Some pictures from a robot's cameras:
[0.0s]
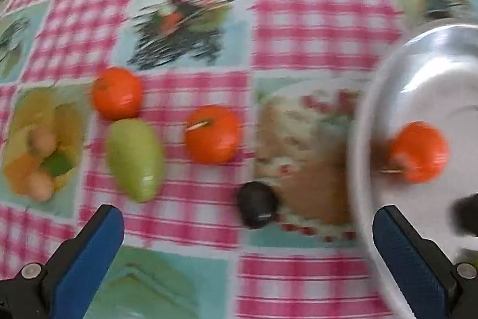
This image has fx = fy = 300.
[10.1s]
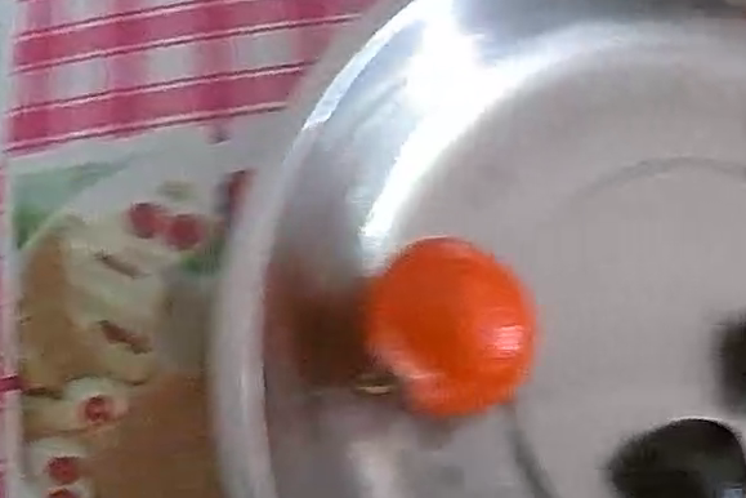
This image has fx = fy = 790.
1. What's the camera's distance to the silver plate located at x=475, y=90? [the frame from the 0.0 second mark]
~17.9 centimetres
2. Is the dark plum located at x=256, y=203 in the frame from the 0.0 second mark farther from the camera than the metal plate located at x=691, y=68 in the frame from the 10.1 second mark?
nope
